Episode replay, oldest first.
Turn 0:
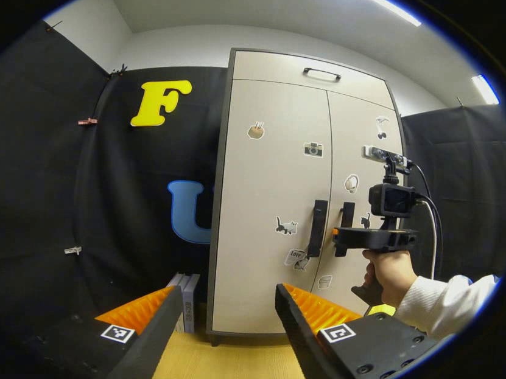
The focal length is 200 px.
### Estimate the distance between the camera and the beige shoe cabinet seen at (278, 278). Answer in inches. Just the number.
17.2

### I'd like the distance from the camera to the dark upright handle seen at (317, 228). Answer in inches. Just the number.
16.0

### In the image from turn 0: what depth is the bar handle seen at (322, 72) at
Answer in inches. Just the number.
18.1

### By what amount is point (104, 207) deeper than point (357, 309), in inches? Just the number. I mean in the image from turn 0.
12.2

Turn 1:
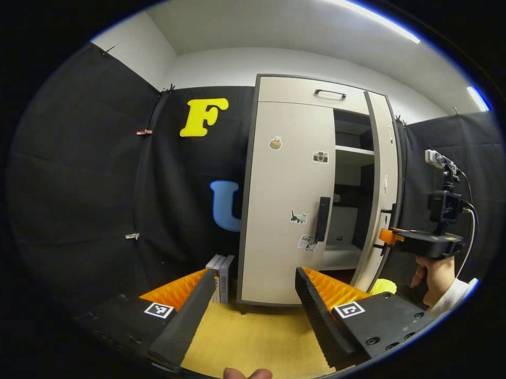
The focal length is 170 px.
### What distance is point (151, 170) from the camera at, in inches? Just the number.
37.4

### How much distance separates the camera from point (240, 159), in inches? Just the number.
36.2

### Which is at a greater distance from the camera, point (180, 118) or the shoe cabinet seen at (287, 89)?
point (180, 118)

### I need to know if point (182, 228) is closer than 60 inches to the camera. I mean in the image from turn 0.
yes

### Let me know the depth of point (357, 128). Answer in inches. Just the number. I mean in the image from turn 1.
24.3

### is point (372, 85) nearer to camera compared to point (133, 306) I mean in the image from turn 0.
no

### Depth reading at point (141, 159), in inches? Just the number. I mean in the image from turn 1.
36.2

